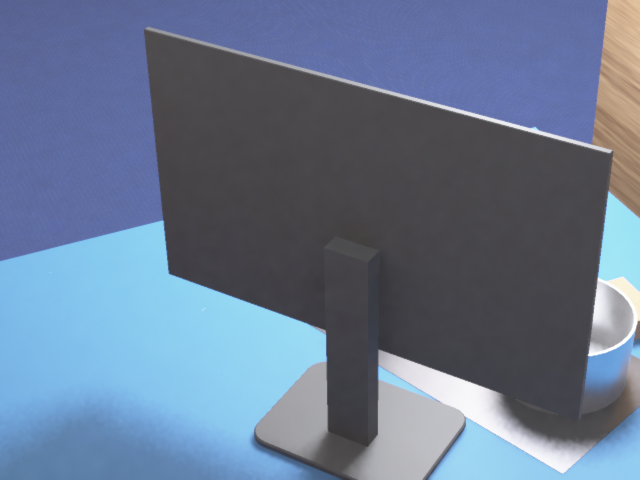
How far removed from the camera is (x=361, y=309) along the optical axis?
4.934ft

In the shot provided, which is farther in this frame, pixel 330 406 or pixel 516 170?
pixel 330 406

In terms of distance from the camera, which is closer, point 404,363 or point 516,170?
point 516,170

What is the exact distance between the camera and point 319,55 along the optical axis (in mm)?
3932

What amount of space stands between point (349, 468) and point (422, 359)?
0.164 m

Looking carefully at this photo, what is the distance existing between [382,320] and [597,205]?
0.326 meters

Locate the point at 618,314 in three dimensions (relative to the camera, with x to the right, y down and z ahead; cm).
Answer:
(37.8, 9.4, 172.8)

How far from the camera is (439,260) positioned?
1443mm

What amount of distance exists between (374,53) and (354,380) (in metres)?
2.471

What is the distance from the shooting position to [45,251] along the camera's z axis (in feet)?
6.484

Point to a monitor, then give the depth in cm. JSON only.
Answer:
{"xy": [379, 245], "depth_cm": 147.8}

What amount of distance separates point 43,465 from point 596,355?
667 millimetres

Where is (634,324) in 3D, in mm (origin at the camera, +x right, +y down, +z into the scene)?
(382, 103, 1660)

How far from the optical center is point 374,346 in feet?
5.070

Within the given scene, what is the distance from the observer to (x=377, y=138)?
4.603 ft

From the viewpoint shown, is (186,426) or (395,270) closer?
(395,270)

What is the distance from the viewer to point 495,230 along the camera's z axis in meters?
1.383

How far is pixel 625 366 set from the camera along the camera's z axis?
1.670 meters
